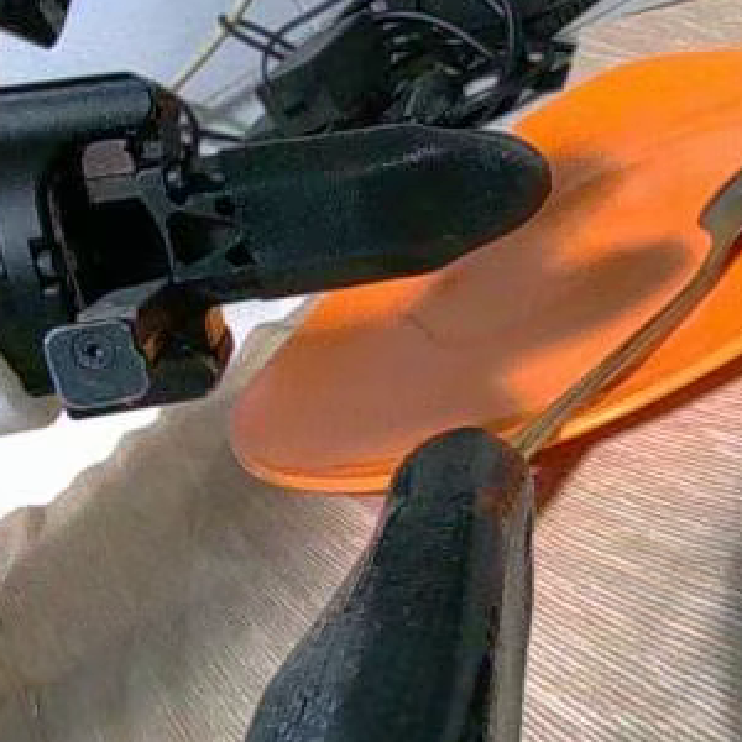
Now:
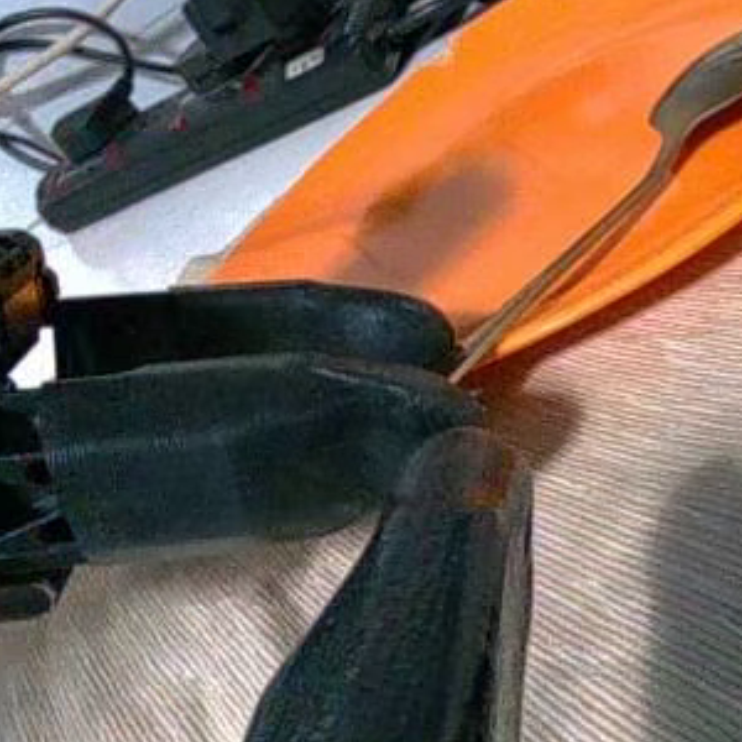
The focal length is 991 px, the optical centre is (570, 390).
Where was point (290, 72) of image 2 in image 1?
hidden
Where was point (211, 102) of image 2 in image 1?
hidden
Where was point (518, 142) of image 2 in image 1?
[574, 233]
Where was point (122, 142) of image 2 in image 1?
hidden
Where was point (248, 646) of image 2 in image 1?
hidden
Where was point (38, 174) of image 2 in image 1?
hidden
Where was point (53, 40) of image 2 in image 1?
hidden
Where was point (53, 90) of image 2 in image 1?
hidden
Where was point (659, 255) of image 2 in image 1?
[711, 355]
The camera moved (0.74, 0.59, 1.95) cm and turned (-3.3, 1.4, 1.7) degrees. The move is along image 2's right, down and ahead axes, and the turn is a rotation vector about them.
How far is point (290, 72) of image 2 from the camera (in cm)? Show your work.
Same point in image 1: hidden, so can't triangulate
Estimated depth ≈ 51.6 cm
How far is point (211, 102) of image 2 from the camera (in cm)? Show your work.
Same point in image 1: hidden, so can't triangulate
Estimated depth ≈ 55.2 cm
